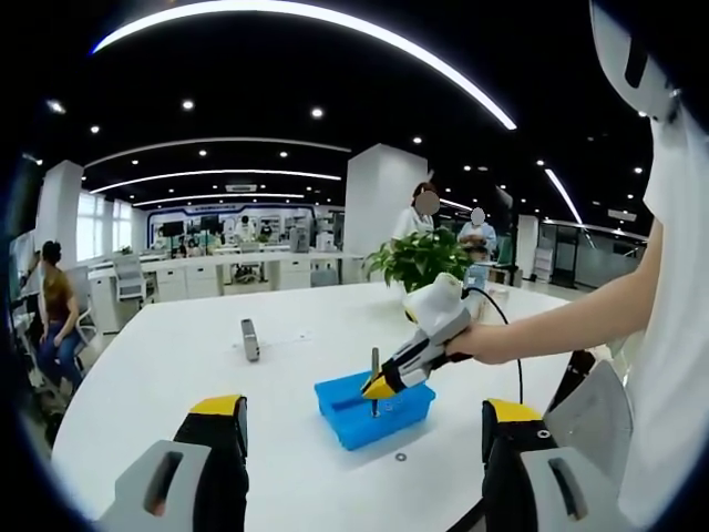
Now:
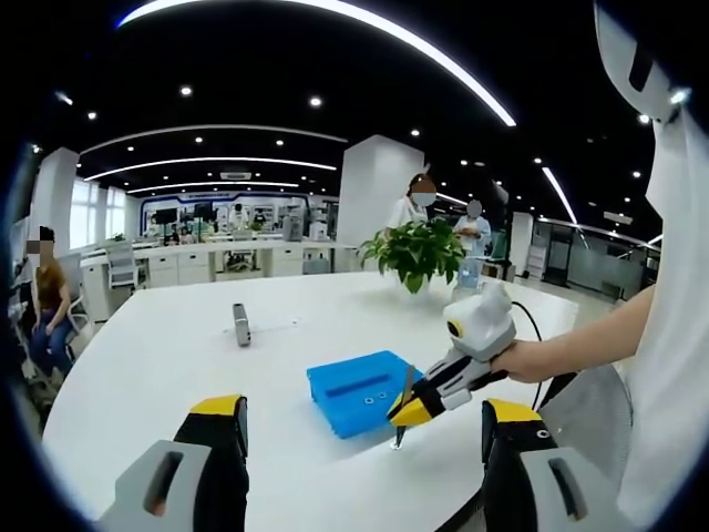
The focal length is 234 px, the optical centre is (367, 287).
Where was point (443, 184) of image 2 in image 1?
[447, 190]
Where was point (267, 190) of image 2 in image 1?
[273, 201]
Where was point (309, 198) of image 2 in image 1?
[315, 209]
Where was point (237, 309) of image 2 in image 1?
[245, 325]
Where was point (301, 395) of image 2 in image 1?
[310, 409]
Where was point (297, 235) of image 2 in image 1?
[304, 246]
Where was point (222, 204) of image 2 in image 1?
[228, 216]
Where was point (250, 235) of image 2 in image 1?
[257, 247]
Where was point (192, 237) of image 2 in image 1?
[199, 250]
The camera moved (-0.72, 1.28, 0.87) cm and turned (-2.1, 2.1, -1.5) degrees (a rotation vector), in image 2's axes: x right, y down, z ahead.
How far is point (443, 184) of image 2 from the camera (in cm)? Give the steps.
Match in image 1: (447, 190)
Lens distortion: too large to triangulate
Depth ≈ 464.9 cm
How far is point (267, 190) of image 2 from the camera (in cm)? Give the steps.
Match in image 1: (273, 201)
Lens distortion: too large to triangulate
Depth ≈ 495.7 cm
